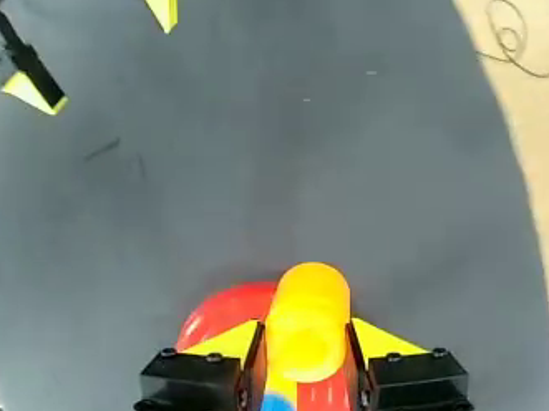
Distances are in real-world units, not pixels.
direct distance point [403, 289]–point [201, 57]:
27 cm
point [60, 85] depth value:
30 cm
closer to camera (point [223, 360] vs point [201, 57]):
point [223, 360]
